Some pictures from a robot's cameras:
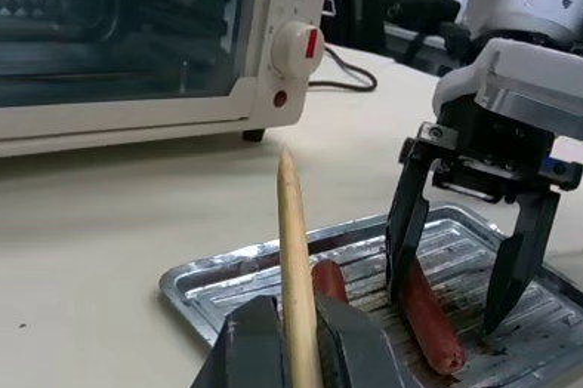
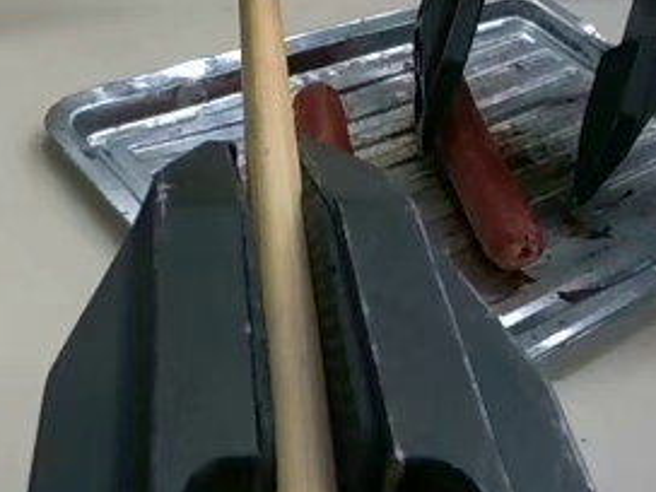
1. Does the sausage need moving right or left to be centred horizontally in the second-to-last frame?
left
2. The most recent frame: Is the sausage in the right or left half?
right
